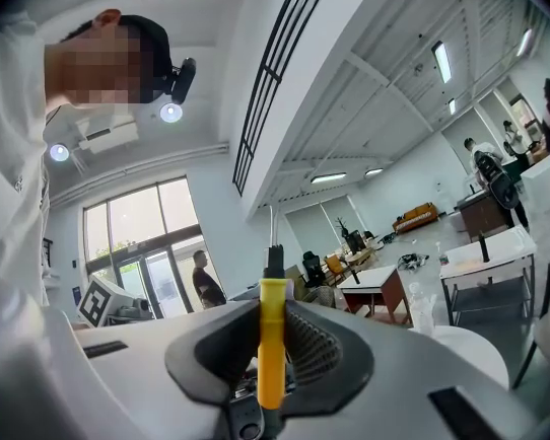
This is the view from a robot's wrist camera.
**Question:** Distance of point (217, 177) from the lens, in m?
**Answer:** 4.335 m

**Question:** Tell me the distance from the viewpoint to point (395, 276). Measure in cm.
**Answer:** 132.4 cm

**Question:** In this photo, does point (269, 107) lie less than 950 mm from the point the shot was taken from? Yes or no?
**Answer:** no

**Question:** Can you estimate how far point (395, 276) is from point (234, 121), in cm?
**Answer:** 431.5 cm

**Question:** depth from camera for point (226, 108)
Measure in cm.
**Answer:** 322.4 cm

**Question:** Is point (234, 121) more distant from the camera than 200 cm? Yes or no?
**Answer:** yes

